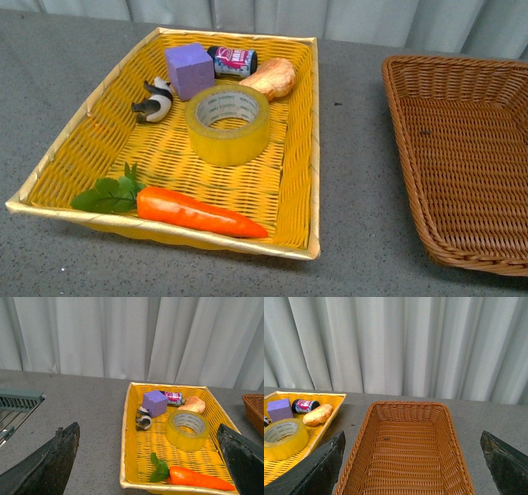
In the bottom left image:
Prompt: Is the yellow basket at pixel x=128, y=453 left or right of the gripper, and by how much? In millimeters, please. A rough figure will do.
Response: 17 to the left

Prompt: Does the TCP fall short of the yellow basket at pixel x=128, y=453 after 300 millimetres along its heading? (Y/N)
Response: N

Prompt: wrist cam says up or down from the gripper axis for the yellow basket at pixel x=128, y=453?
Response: down

